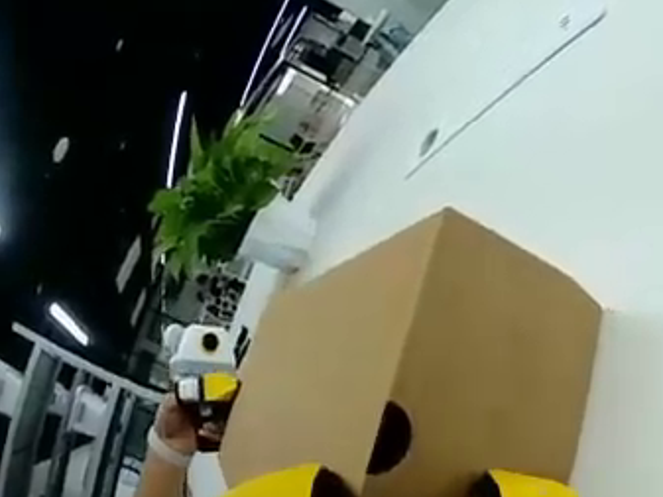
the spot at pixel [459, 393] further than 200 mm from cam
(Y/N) N
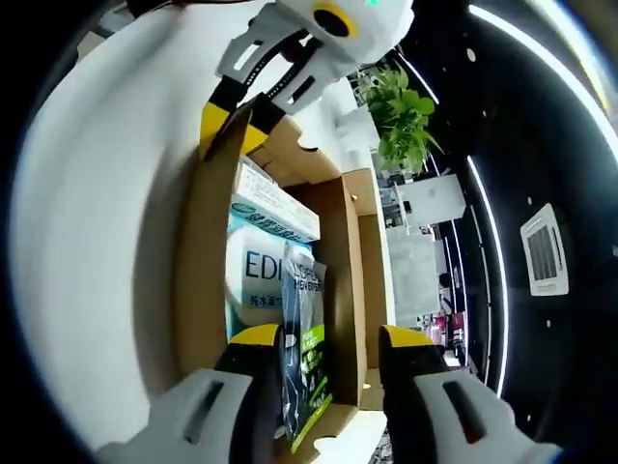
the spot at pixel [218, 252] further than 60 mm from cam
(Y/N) Y
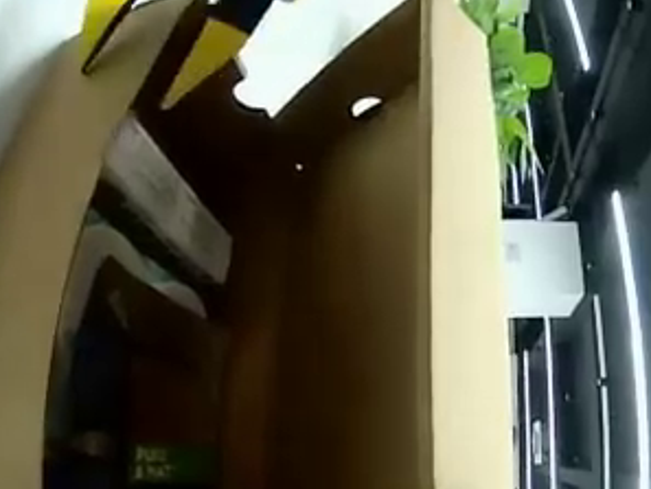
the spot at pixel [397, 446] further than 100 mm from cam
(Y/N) Y
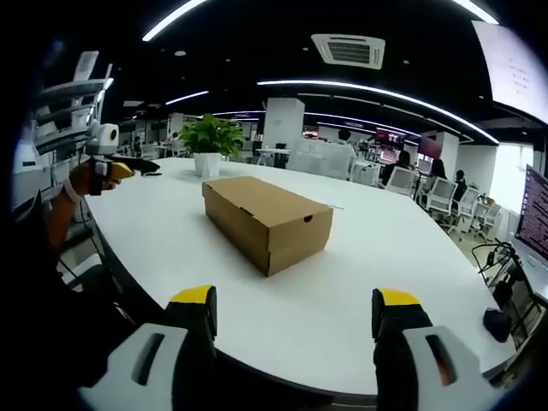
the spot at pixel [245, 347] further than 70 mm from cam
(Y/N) Y
